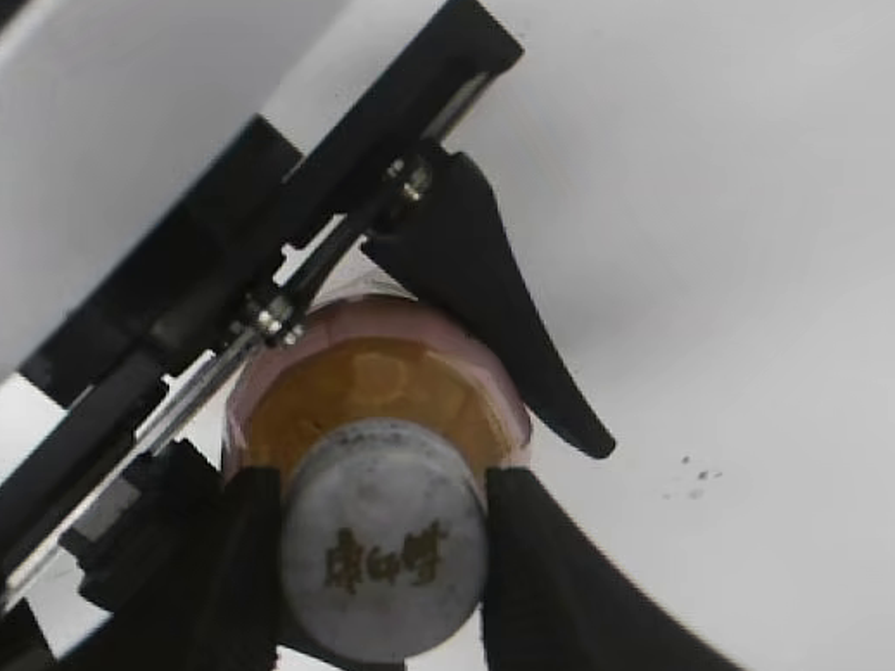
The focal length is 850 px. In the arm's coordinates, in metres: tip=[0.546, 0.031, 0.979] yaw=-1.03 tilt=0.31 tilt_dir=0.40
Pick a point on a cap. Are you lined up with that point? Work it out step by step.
Cap: pixel (382, 554)
Where the gripper would land: (386, 535)
Error right in the image: about -0.002 m
Error up in the image: about 0.001 m
Image right, in the arm's axes = (cos(yaw), sin(yaw)) = (cos(-1.03), sin(-1.03)) = (0.515, -0.857)
Image up, in the arm's axes = (-sin(yaw), cos(yaw)) = (0.857, 0.515)
Move = error right * image right + error up * image up = -0.002 * (0.515, -0.857) + 0.001 * (0.857, 0.515) = (0.000, 0.002) m
New position = tip + move = (0.546, 0.031) + (0.000, 0.002) = (0.546, 0.033) m
Distance to move = sqrt(0.000^2 + 0.002^2) = 0.002 m
Lined up (within 0.02 m)? 0.002 < 0.02, so yes
